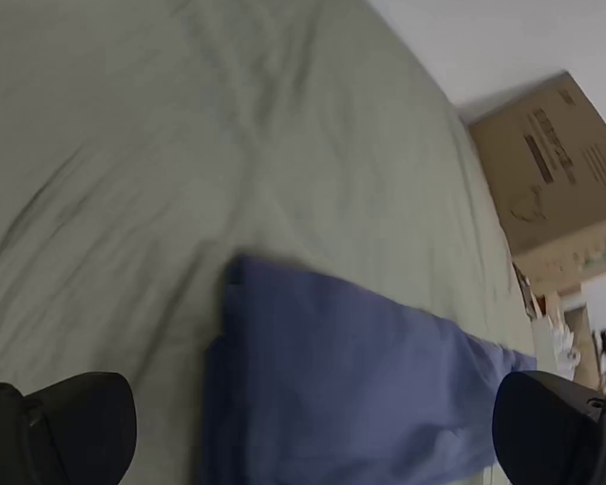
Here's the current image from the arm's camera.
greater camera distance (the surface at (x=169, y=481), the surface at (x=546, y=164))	surface at (x=546, y=164)
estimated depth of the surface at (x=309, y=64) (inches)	13.1
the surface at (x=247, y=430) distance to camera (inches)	5.6
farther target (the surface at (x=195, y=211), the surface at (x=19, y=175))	surface at (x=195, y=211)
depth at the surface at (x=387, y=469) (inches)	7.7
